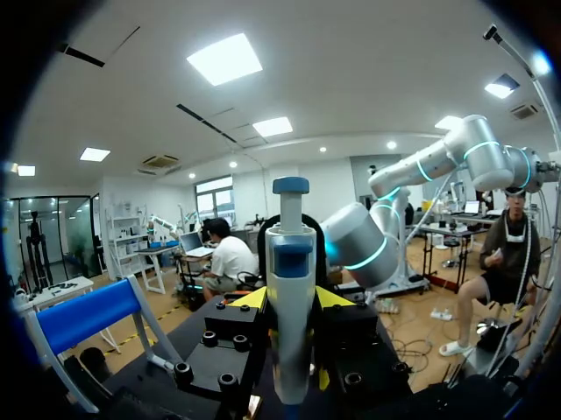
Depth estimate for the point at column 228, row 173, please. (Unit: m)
5.390 m
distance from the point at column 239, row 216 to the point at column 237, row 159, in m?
1.885 m
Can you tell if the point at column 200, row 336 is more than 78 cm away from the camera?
No
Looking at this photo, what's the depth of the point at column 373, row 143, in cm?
402.3 cm
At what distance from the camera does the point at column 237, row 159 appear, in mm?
4334 mm
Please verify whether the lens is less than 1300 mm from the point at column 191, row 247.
No
